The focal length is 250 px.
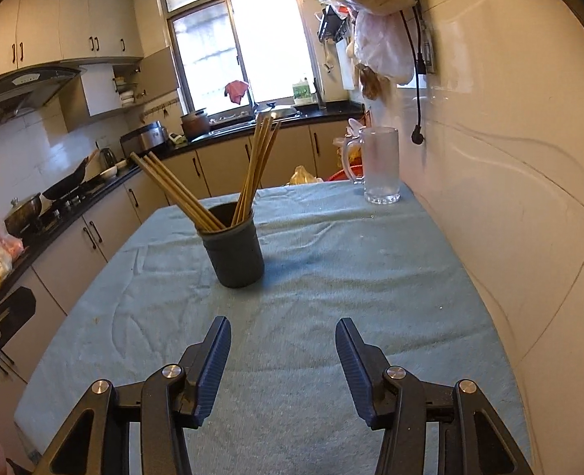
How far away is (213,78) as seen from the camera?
1.772 metres

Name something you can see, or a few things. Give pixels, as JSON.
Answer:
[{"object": "frosted glass mug", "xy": [379, 170]}]

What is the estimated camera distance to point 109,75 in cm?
120.6

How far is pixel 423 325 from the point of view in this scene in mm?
243

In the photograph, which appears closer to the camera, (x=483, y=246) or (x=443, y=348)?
(x=443, y=348)

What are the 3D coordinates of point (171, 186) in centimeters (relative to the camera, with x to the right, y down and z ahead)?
(-15.7, -6.9, 30.2)

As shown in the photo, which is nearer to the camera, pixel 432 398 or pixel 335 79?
pixel 432 398

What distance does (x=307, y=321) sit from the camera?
0.281m

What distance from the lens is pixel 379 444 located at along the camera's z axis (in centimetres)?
14.7

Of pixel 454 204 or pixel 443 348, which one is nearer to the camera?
pixel 443 348

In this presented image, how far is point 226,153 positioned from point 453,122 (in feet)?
4.336

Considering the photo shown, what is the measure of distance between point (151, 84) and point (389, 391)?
2407mm

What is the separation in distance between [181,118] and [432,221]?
1.955m

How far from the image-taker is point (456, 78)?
35.6 cm

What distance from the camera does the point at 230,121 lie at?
6.043ft

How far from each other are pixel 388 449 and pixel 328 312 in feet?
0.811

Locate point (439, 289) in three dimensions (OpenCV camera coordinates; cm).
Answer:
(19.1, 6.3, 28.1)

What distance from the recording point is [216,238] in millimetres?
300
